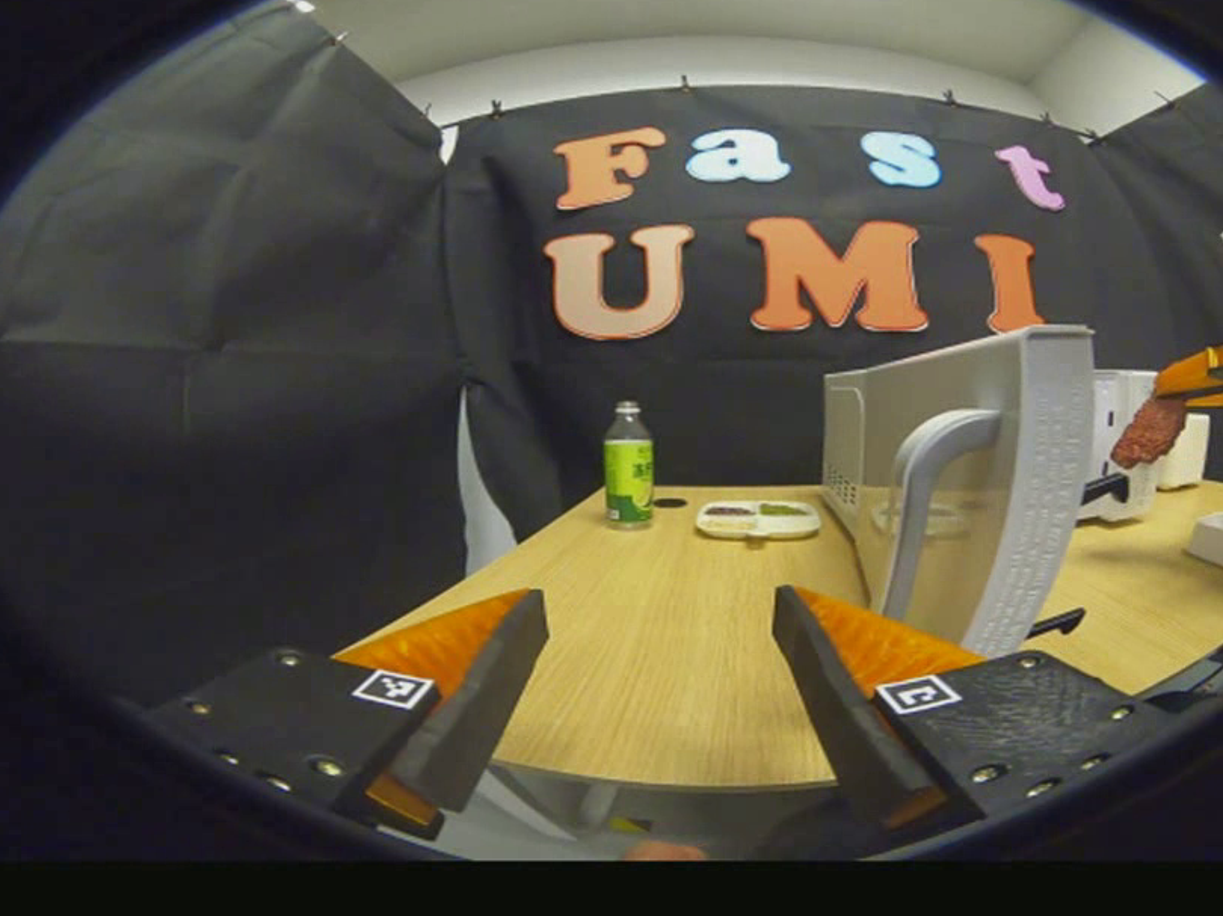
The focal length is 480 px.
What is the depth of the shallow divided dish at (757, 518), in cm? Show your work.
True span ~ 16.6 cm
Edges: (696, 520), (820, 520)
Apparent span = 820 - 696 = 124 px
Depth = focal length * true span / apparent span = 480 * 16.6 / 124 = 64.3 cm
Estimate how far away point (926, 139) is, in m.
0.822
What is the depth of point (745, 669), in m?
0.267
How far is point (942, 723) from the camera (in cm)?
5.6
